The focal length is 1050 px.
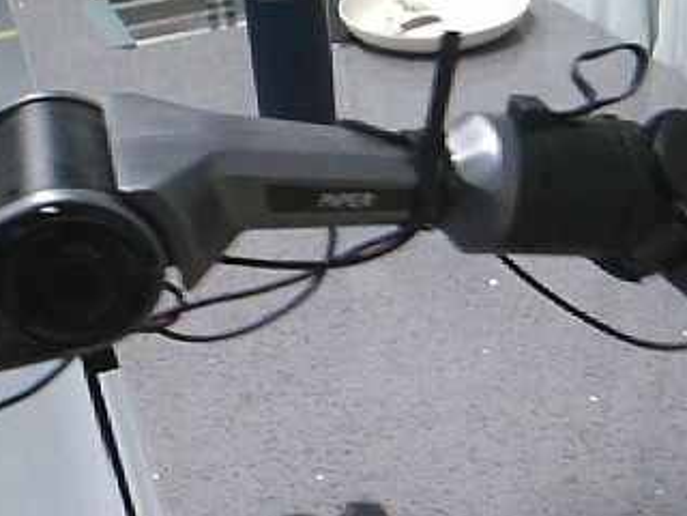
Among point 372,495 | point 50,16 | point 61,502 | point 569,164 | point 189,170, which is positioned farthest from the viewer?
point 61,502

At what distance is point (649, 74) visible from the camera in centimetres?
113.2

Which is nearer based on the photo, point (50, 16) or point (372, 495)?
point (372, 495)

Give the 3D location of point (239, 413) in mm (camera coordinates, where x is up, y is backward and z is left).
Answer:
(-104, -702, 70)

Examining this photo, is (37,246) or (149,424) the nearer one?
(37,246)

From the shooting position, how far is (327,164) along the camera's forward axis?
0.40 m

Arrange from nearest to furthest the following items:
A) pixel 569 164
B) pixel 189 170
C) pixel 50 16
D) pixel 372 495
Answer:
1. pixel 189 170
2. pixel 569 164
3. pixel 372 495
4. pixel 50 16

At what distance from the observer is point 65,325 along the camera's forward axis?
13.77 inches

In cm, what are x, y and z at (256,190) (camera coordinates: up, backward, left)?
(2.4, -38.3, 3.2)

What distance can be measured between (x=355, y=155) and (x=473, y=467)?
0.993 feet

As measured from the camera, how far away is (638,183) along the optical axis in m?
0.41

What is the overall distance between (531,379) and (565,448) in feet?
0.23

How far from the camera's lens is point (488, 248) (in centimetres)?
42.3

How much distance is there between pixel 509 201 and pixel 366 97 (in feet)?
2.43

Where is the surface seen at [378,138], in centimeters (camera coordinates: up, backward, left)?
(4.7, -41.7, -1.4)

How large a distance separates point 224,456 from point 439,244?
28.8 centimetres

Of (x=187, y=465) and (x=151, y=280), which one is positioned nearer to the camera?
(x=151, y=280)

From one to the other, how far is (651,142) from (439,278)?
0.42m

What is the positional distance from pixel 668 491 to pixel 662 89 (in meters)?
0.58

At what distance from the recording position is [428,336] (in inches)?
29.95

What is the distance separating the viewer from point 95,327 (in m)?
0.35

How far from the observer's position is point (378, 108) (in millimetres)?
1096

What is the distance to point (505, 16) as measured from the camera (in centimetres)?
124.3
